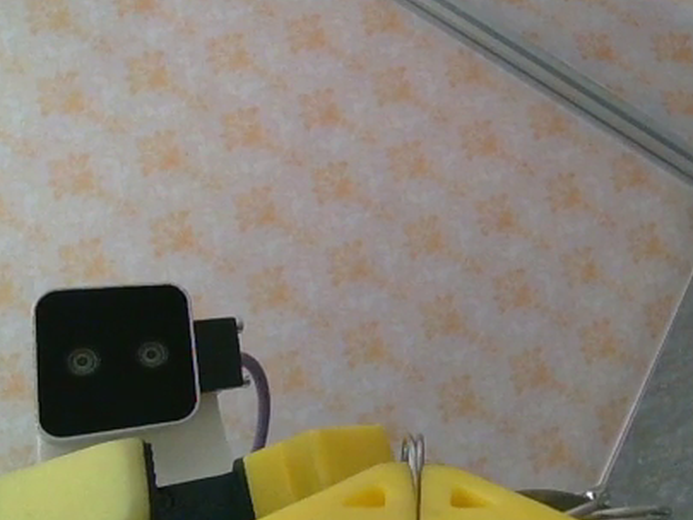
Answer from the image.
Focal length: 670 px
depth reading for the point at [370, 29]: 81 cm
the point at [36, 467] distance from viewpoint: 12 cm
the point at [604, 19] to the point at [370, 29] straight line: 28 cm
depth reading for the point at [604, 19]: 69 cm
camera-to-point at [325, 77] distance: 80 cm
the point at [445, 141] distance from lens: 80 cm
the point at [471, 248] depth value: 79 cm
the point at [325, 77] to the point at [471, 248] dist: 27 cm
